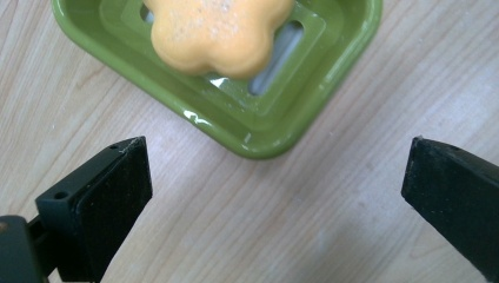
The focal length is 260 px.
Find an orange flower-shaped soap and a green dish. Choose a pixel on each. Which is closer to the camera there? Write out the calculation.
Orange flower-shaped soap: pixel (212, 34), depth ≈ 9.7 cm
Green dish: pixel (257, 124), depth ≈ 12.9 cm
Comparison: 9.7 < 12.9
Answer: orange flower-shaped soap
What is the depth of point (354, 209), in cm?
15.1
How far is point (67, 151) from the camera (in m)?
0.166
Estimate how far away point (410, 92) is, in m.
0.136
